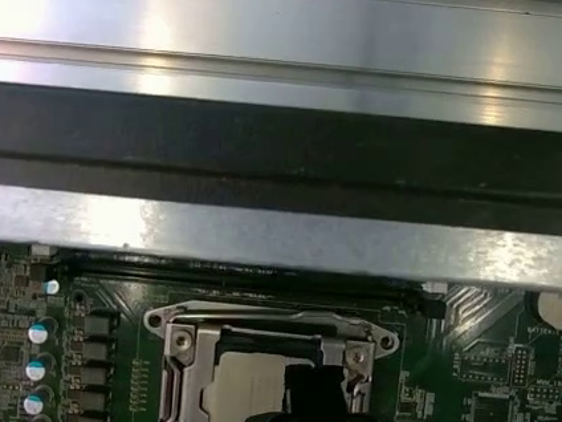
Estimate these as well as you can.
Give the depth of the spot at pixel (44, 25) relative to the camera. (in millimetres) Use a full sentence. Along the camera's viewing axis, the spot at pixel (44, 25) is 233 mm out.
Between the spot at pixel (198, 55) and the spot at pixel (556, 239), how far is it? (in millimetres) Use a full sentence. The segment joining the spot at pixel (556, 239) and the spot at pixel (198, 55) has a length of 201 mm.
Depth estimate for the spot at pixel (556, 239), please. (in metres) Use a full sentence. The spot at pixel (556, 239) lies at roughly 0.061 m from the camera.
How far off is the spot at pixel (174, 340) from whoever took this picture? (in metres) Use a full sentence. The distance between the lens and the spot at pixel (174, 340) is 0.210 m.
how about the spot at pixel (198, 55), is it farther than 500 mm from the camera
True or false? False
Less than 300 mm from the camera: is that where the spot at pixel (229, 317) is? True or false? True
